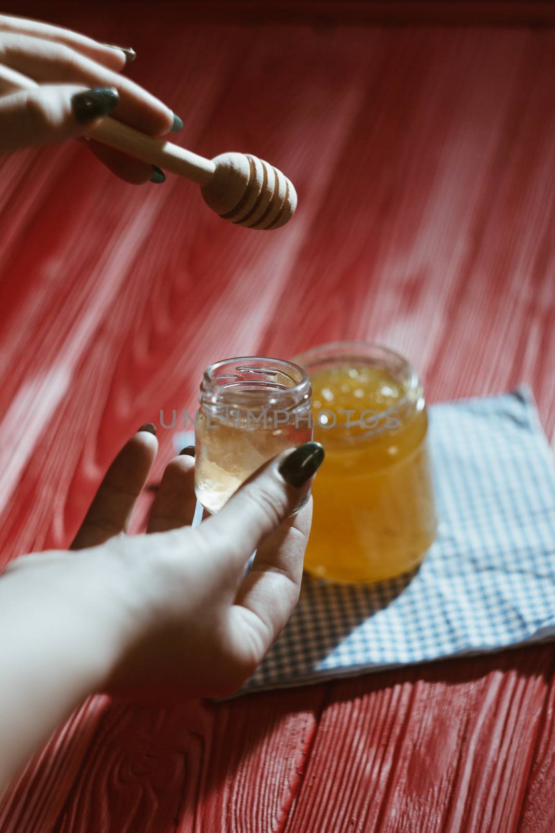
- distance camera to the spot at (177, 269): 0.764 m
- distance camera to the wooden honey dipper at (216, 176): 0.426 m
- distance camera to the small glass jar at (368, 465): 0.517 m
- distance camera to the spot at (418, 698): 0.501 m
